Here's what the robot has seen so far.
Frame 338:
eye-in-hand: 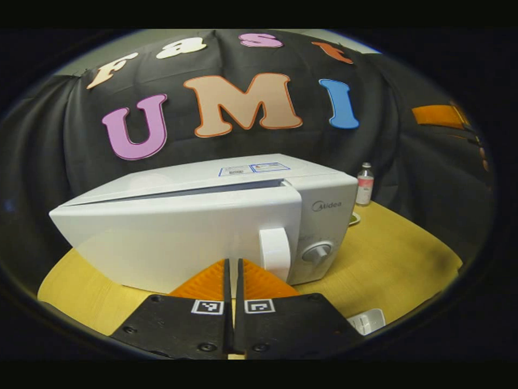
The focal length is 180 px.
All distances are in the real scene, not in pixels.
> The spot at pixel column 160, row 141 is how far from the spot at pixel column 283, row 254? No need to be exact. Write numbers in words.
fifty-five centimetres
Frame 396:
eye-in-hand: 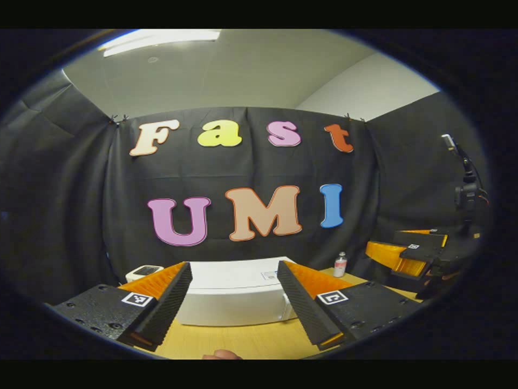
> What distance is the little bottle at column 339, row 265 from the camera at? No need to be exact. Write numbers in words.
fifty-seven centimetres
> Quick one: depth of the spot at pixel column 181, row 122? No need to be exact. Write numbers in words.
sixty-one centimetres
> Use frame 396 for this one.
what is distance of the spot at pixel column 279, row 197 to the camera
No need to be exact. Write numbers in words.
sixty-five centimetres
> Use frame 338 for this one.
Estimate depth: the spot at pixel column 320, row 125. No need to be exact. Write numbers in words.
fifty-four centimetres
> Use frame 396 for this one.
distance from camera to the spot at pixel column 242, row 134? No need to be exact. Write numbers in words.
sixty-five centimetres
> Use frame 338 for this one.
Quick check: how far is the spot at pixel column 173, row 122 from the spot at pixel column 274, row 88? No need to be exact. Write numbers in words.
thirty-six centimetres
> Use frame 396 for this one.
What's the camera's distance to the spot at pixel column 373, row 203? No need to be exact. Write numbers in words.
seventy centimetres
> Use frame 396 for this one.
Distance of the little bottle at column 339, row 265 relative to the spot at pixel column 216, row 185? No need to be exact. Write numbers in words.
sixty centimetres
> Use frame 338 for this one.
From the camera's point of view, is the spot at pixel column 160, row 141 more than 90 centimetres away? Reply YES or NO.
NO
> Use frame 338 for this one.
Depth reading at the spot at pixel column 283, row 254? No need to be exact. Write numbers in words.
thirteen centimetres
